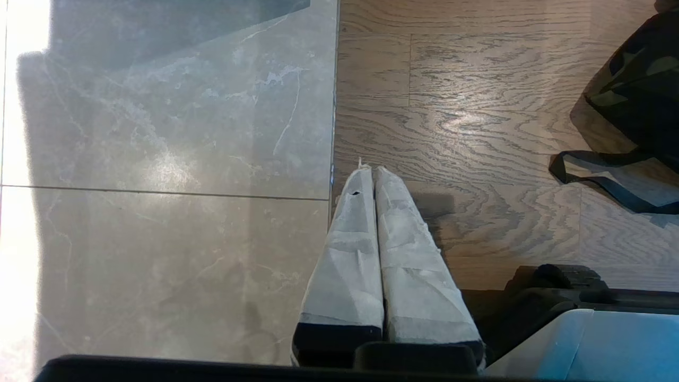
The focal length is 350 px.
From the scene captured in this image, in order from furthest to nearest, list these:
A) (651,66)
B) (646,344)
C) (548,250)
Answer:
(548,250) → (651,66) → (646,344)

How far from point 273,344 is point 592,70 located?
0.738 meters

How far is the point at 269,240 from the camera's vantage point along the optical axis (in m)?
0.599

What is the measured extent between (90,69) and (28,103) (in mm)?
137

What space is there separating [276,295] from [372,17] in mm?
522

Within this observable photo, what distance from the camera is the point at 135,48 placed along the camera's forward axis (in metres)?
0.608

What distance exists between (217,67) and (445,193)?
466 mm

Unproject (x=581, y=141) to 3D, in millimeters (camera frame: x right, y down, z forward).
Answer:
(414, -95, 591)

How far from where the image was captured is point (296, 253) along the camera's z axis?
1.964ft

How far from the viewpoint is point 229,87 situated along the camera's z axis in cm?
60.4

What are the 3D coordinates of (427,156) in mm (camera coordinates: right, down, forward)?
(147, -71, 599)

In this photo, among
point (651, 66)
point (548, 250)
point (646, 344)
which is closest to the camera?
point (646, 344)

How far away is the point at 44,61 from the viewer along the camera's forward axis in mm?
616

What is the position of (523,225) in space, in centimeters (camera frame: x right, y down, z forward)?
(31.5, 5.2, 59.5)

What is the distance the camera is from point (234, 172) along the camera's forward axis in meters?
0.602

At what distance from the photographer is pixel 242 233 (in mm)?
600

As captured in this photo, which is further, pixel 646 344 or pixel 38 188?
pixel 38 188

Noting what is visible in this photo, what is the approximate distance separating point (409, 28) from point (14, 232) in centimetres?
82.8

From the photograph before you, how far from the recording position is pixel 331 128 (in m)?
0.602

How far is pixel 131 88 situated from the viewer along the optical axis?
60.8cm

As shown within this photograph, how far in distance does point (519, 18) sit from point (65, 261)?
936 mm

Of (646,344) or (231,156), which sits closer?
(646,344)

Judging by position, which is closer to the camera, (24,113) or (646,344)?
(646,344)
